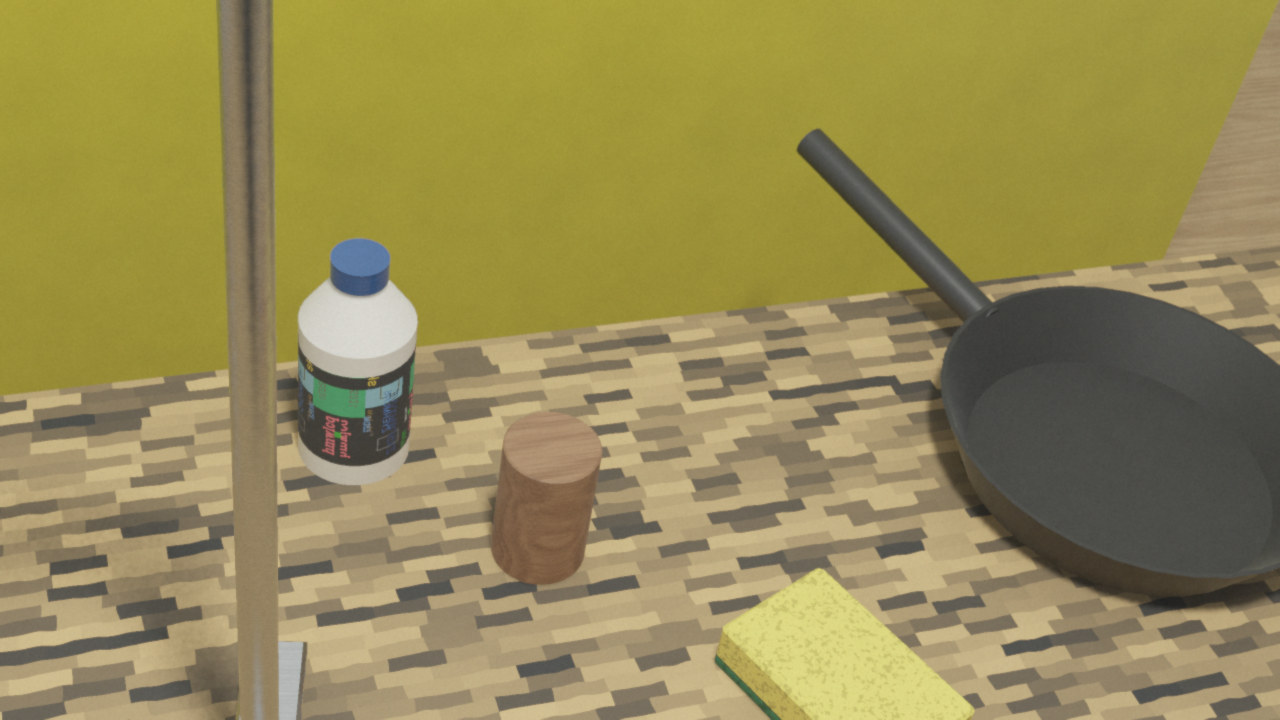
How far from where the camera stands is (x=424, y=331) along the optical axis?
1353 millimetres

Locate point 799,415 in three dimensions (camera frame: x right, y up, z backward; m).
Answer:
(0.096, -0.033, -1.019)

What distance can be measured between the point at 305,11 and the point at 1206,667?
0.691 meters

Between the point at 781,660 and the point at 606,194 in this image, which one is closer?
the point at 781,660

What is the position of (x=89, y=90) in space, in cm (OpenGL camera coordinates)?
(-36.1, 17.7, -111.1)

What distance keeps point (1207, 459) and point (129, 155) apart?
0.732m

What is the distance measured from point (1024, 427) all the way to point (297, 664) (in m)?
0.465

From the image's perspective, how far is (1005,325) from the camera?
105.9cm

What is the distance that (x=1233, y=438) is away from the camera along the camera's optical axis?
1052 millimetres

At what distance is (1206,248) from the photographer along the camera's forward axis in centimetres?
260.0

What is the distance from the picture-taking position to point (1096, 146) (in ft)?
4.778

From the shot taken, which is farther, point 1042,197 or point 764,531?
point 1042,197

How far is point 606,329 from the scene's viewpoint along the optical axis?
1.052m

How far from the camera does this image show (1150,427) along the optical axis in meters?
1.049

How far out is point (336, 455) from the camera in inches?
35.94

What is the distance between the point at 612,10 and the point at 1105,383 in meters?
0.428

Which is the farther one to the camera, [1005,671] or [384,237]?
[384,237]

